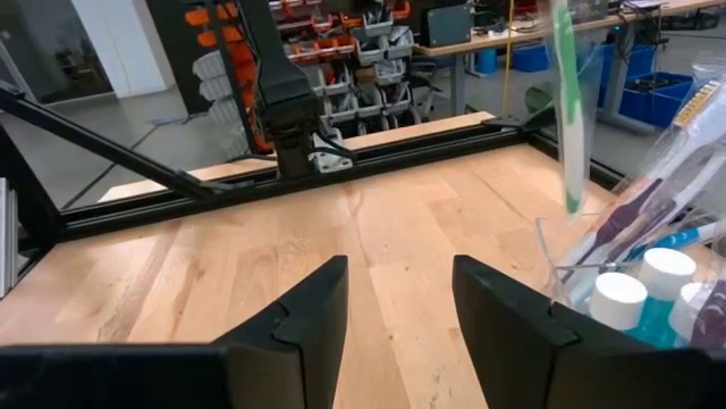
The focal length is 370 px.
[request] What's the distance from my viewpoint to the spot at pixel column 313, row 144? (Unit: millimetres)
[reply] 551 mm
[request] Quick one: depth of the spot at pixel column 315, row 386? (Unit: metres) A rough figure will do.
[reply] 0.07 m
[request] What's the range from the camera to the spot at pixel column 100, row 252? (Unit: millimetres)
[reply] 479 mm
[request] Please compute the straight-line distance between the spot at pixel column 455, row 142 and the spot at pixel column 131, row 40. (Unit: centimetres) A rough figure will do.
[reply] 486 cm
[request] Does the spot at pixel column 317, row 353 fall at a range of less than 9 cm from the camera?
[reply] Yes
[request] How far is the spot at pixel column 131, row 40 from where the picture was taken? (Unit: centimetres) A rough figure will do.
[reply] 413 cm
